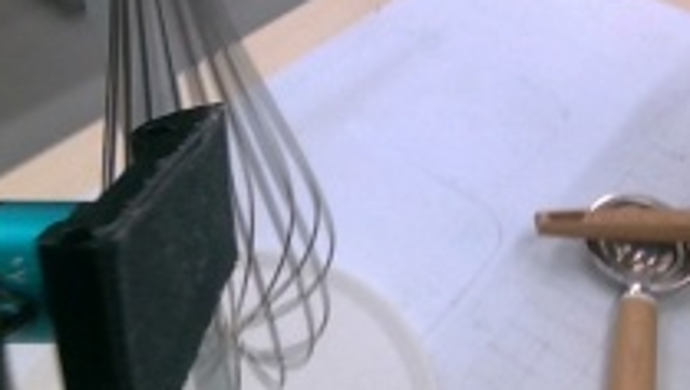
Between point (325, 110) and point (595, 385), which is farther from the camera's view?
point (325, 110)

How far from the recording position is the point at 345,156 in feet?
1.644

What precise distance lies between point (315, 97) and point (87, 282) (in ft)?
1.575

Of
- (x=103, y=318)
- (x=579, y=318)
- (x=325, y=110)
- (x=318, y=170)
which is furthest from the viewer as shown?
(x=325, y=110)

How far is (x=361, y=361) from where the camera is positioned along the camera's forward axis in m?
0.382

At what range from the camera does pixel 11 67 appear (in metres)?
1.578

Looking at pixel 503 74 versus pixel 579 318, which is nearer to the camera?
pixel 579 318

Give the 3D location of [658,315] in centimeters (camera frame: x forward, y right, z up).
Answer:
(41.3, 18.3, -7.0)

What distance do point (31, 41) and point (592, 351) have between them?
1.571 m

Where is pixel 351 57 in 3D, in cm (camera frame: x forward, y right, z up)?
(57.9, 0.6, 11.3)

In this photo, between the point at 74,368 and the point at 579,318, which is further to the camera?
the point at 579,318

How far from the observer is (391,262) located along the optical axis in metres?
0.439

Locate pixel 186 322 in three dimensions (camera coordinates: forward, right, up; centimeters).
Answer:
(8.7, -1.8, -1.4)

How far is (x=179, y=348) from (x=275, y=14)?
1.710 metres

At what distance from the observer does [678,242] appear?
42.2 centimetres

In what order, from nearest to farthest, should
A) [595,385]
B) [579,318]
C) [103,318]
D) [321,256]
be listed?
[103,318]
[595,385]
[579,318]
[321,256]

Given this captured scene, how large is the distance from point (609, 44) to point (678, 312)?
0.894 ft

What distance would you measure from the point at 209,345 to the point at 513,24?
429 millimetres

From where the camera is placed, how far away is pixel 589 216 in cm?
42.4

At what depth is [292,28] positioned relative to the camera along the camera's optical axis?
24.53 inches

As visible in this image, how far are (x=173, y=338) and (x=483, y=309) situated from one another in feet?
1.152

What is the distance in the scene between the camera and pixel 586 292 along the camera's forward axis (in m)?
0.423

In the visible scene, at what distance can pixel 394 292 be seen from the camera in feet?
1.392
